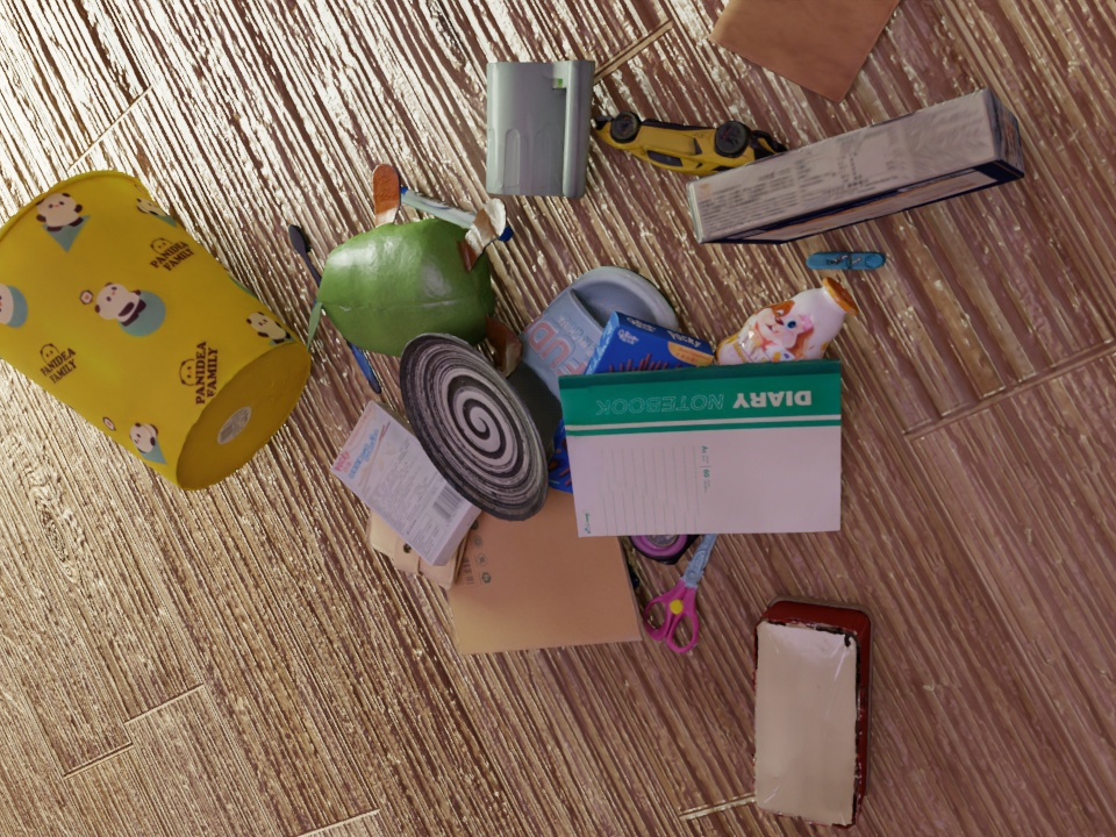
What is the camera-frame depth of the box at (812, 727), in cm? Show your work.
Edge pixels: (813, 601), (807, 822)
Actual span across the line of sight ≈ 17.6 cm
Apparent span = √((813 − 807)² + (822 − 601)²) = 221 px
Focal length ≈ 1070 px
Distance from the camera = focal length × actual span ÷ apparent span = 1070 × 17.6 ÷ 221 = 85.2 cm
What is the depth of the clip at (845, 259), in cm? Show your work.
Edge pixels: (805, 260), (886, 260)
Actual span across the line of sight ≈ 6.0 cm
Apparent span = 886 − 805 = 81 px
Distance from the camera = focal length × actual span ÷ apparent span = 1070 × 6.0 ÷ 81 = 79.3 cm
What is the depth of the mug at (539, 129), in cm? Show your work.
Edge pixels: (539, 62), (539, 196)
Actual span across the line of sight ≈ 10.7 cm
Apparent span = 196 − 62 = 134 px
Distance from the camera = focal length × actual span ÷ apparent span = 1070 × 10.7 ÷ 134 = 85.4 cm
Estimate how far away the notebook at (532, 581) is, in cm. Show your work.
Edge pixels: (446, 594), (635, 595)
Actual span across the line of sight ≈ 17.3 cm
Apparent span = √((635 − 446)² + (595 − 594)²) = 189 px
Distance from the camera = focal length × actual span ÷ apparent span = 1070 × 17.3 ÷ 189 = 97.9 cm
